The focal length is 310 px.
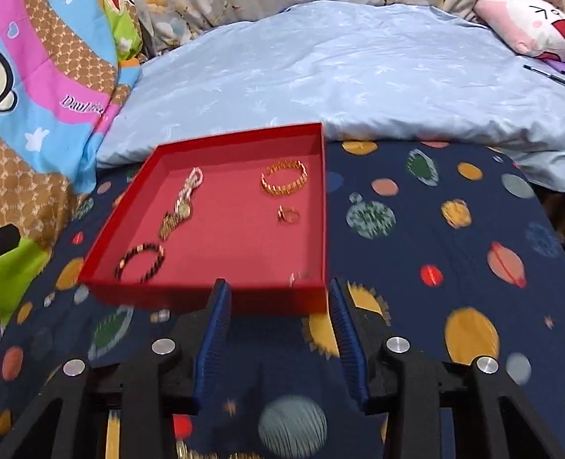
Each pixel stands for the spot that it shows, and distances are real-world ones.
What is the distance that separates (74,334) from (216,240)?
19.9 centimetres

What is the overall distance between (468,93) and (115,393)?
22.93 inches

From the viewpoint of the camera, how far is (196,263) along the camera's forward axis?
0.313 m

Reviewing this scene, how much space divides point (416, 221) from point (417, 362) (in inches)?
10.10

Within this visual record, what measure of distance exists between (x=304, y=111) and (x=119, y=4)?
846mm

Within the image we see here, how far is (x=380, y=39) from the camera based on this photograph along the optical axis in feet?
2.249

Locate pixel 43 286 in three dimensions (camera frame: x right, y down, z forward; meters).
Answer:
(-0.327, 0.083, 0.325)

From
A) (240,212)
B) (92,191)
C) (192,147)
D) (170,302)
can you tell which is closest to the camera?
(170,302)

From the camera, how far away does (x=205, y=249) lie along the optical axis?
0.324 meters

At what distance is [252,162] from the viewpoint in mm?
420

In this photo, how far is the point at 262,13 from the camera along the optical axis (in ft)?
3.110

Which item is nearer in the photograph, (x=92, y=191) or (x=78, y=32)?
(x=92, y=191)

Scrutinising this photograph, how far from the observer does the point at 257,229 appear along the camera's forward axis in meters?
0.333

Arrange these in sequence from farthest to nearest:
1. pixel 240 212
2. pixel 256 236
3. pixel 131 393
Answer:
pixel 240 212, pixel 256 236, pixel 131 393

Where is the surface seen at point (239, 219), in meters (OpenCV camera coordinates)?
(-0.049, -0.011, 0.348)

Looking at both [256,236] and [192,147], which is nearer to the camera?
[256,236]

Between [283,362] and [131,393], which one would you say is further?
[283,362]

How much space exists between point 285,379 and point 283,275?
100 mm

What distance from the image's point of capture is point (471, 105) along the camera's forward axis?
39.1 cm

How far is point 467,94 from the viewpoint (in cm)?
42.1

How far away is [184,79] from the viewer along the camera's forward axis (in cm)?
64.7

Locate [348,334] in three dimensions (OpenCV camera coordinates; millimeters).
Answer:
(20, 32, 88)

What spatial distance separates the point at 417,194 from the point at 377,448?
0.265 metres
